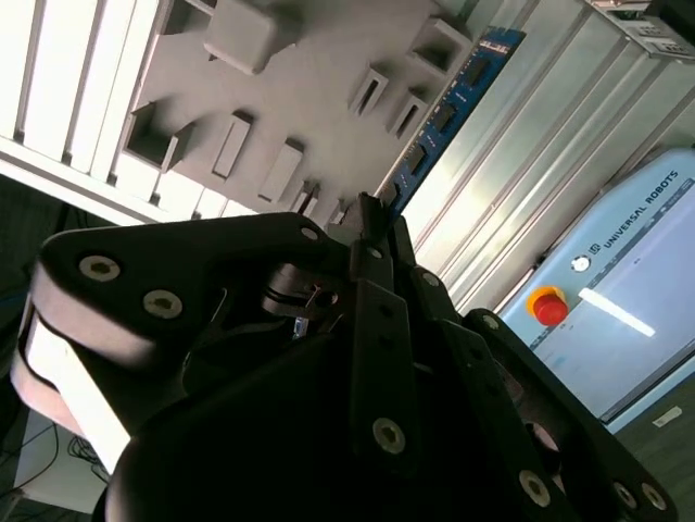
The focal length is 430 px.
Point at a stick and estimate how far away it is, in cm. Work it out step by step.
Pixel: (456, 103)
Edges: (398, 186), (508, 29)
Apparent span = √((508 - 398)² + (186 - 29)²) = 192 px
True span ≈ 6.2 cm
Distance = focal length × true span / apparent span = 430 × 6.2 / 192 = 13.9 cm
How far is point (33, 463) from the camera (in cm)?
161.0
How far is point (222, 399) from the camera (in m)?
0.067
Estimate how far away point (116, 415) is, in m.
0.065
